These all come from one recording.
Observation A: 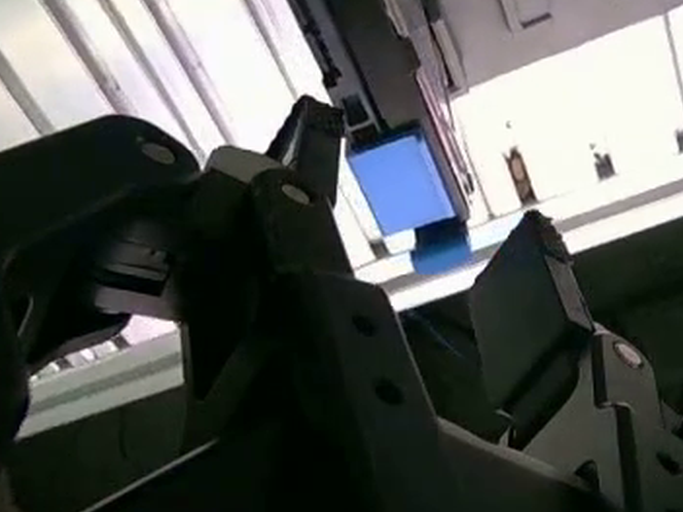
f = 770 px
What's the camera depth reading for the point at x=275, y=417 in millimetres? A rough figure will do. 86 mm
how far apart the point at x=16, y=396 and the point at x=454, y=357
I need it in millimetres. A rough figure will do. 1442 mm
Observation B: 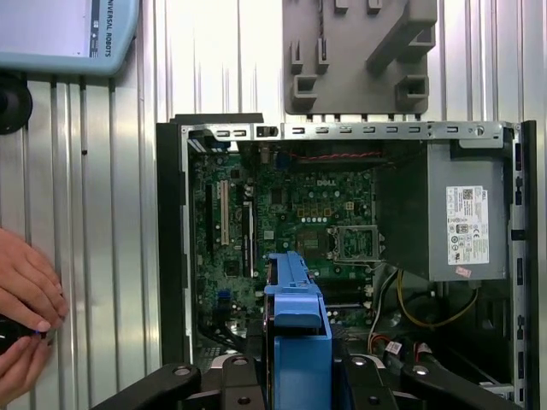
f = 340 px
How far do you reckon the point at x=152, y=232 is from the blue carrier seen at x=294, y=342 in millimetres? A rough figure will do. 395 mm
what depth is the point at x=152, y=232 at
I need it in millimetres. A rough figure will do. 477 mm
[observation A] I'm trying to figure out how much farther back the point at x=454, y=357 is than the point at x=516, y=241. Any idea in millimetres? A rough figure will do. 1325 mm
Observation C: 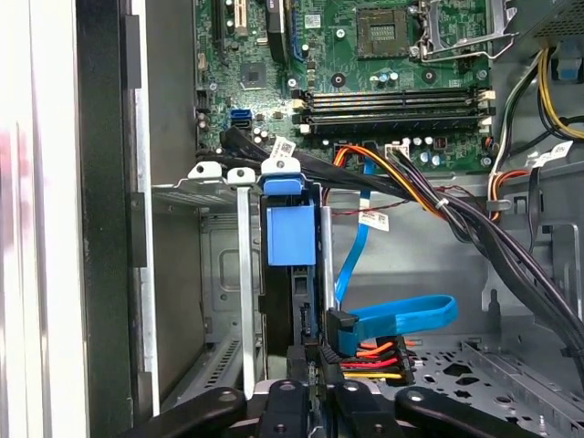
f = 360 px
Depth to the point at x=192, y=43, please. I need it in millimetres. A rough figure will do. 310 mm
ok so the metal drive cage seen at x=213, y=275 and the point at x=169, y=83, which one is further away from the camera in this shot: the metal drive cage seen at x=213, y=275
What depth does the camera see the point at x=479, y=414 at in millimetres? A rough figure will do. 97 mm
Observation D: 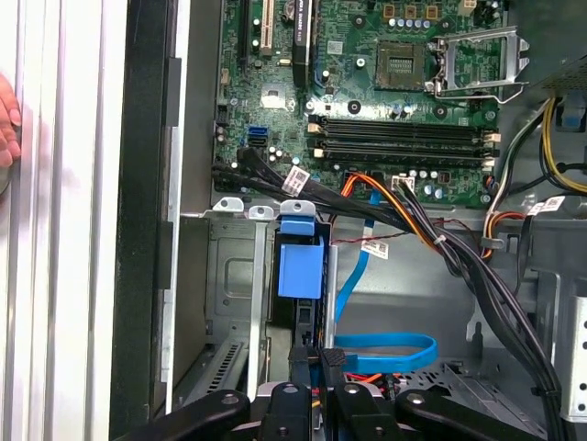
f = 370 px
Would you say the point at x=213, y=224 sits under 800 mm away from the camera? yep
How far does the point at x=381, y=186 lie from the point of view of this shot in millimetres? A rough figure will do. 276 mm
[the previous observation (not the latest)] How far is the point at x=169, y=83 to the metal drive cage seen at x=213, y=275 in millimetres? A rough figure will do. 161 mm
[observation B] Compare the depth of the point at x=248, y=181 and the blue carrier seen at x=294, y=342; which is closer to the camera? the blue carrier seen at x=294, y=342
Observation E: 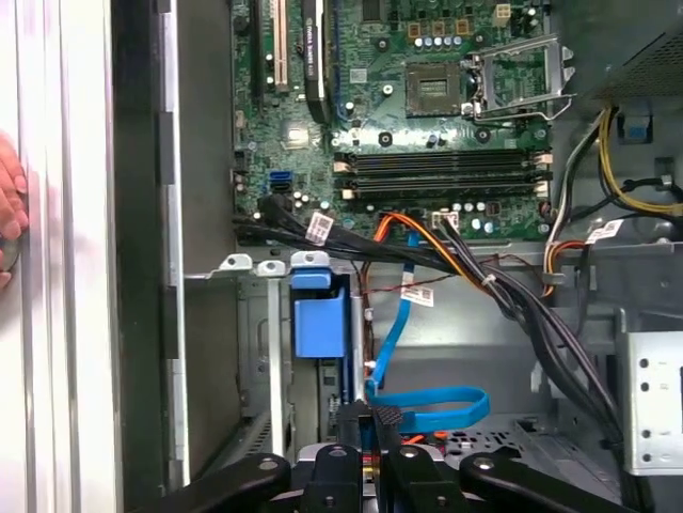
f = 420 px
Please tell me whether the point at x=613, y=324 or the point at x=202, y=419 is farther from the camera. the point at x=613, y=324
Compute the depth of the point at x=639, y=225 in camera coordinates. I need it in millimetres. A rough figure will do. 312 mm
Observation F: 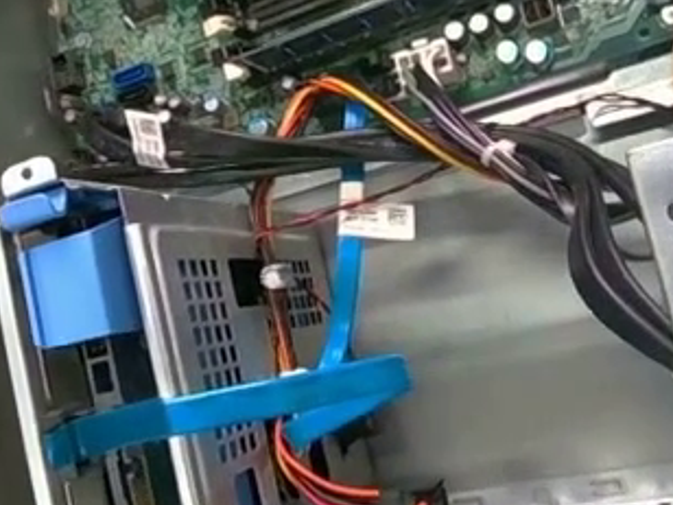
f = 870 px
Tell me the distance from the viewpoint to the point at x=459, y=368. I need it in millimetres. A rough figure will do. 343 mm
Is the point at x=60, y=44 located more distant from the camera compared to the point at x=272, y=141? yep
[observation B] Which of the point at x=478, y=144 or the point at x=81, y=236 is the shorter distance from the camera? the point at x=478, y=144
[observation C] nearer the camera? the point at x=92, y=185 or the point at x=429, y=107 the point at x=92, y=185
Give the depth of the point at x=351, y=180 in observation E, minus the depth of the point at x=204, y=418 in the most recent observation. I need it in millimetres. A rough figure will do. 148 mm
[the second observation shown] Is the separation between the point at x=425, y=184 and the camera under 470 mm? yep
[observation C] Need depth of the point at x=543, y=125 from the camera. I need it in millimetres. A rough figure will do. 305 mm
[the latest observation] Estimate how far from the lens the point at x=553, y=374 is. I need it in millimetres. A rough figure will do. 332 mm
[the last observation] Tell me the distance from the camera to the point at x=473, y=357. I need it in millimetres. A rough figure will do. 342 mm
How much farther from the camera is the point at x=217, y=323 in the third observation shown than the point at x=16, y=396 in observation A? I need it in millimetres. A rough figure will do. 248 mm
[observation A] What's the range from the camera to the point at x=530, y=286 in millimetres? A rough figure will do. 142 mm
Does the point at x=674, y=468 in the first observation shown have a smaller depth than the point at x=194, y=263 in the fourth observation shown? yep
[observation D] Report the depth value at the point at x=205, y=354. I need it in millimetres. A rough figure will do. 332 mm
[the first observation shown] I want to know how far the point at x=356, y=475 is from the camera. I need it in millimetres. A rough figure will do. 72 mm
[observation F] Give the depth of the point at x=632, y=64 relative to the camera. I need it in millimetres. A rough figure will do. 314 mm
